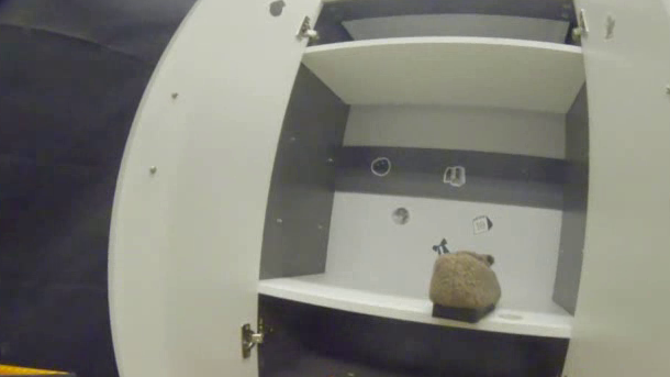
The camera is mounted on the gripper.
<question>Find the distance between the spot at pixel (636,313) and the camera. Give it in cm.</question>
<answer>17.9 cm</answer>
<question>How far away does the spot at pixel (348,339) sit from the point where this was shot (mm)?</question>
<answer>696 mm</answer>
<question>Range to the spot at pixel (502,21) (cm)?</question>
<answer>57.5 cm</answer>
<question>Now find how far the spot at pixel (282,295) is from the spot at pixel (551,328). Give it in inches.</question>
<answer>14.8 in</answer>
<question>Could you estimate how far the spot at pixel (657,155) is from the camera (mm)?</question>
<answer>185 mm</answer>
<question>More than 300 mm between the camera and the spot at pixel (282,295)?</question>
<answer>Yes</answer>
